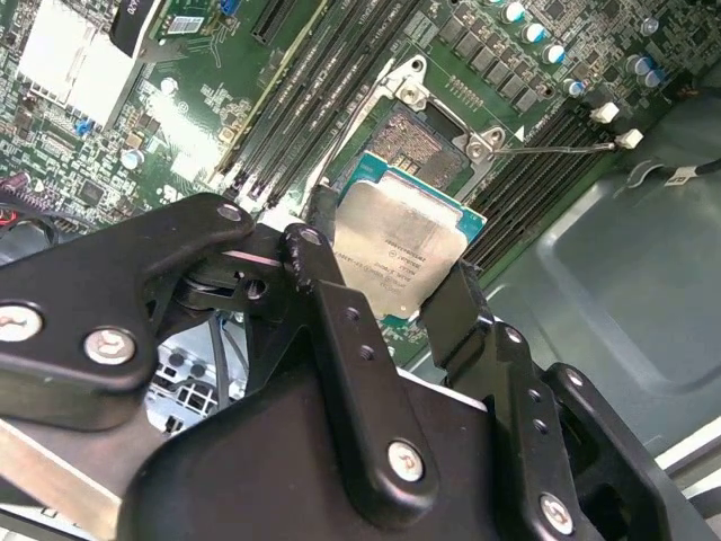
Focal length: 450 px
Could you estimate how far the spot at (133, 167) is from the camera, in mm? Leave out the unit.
241
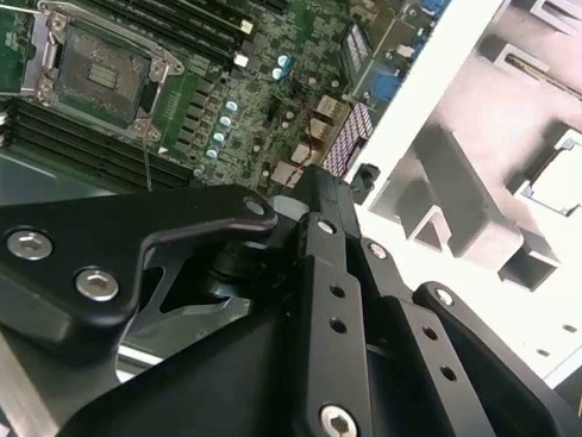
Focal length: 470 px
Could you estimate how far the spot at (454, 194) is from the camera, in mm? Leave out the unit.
295
